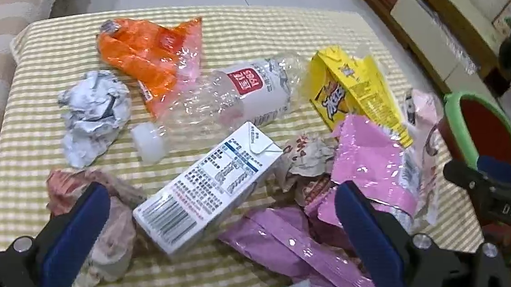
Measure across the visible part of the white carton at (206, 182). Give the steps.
Actual size ≈ 3.9 cm
Opposite edges: (192, 165), (229, 211)
Size in pixels = √((229 − 192)² + (211 − 165)²) = 59 px
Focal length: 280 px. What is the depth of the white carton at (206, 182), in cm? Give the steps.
Distance = focal length × actual size / size in pixels = 280 × 3.9 / 59 = 18.5 cm
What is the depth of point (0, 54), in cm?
34.6
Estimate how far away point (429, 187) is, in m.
0.214
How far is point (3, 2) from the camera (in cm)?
42.2
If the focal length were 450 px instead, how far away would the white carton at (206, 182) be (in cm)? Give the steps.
Distance = focal length × actual size / size in pixels = 450 × 3.9 / 59 = 29.7 cm
